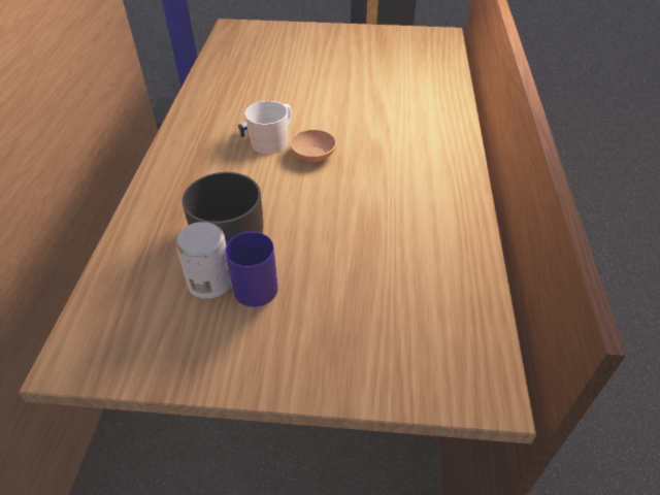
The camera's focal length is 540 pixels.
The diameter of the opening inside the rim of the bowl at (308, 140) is 91 mm.
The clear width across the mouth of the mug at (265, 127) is 85 mm.
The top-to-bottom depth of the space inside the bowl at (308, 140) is 30 mm.
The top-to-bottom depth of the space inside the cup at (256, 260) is 90 mm.
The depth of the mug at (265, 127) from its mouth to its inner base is 73 mm.
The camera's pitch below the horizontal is 46°.
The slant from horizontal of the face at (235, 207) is 84°.
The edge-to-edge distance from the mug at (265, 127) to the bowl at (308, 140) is 16 mm.
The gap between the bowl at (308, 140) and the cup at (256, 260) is 292 mm.
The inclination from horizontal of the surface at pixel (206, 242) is 0°.
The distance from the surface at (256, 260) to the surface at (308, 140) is 374 mm.
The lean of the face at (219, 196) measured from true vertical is 3°.
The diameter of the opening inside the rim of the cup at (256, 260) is 72 mm.
